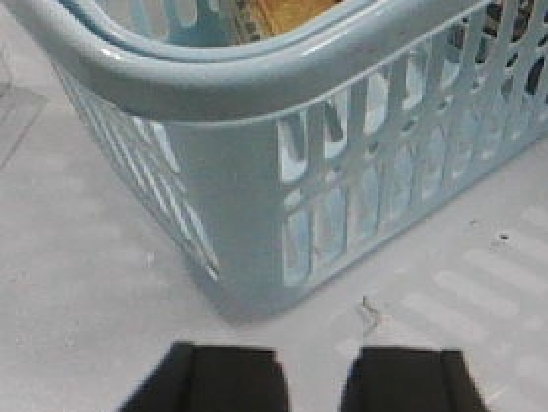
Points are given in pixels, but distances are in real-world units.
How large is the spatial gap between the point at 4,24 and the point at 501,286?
0.332 meters

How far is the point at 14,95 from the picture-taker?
542mm

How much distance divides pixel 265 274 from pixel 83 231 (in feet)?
0.389

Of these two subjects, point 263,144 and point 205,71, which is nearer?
point 205,71

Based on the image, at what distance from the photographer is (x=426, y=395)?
10.2cm

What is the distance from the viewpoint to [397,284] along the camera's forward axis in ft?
1.444

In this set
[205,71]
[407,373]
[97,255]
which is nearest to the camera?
[407,373]

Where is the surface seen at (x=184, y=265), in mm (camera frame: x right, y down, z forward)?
(-42, 28, 460)

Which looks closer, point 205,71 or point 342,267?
point 205,71

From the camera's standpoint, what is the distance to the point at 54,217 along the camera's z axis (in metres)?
0.485

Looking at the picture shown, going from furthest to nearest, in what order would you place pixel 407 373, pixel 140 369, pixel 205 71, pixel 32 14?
1. pixel 140 369
2. pixel 32 14
3. pixel 205 71
4. pixel 407 373

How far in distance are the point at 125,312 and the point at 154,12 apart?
0.530ft

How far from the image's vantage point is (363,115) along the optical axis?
352mm

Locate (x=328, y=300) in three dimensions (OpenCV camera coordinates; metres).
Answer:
(0.025, 0.043, 0.439)

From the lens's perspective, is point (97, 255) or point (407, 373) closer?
point (407, 373)

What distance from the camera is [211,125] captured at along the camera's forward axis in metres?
0.285

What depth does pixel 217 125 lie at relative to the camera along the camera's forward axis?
0.285 meters

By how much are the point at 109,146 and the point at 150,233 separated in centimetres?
4.7

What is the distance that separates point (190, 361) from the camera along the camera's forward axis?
11.0 centimetres

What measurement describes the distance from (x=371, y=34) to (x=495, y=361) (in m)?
0.183

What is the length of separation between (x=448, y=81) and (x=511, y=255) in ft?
0.338

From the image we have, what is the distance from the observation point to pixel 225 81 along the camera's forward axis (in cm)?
27.6

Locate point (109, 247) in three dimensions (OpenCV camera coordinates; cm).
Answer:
(-7.9, 2.0, 47.1)
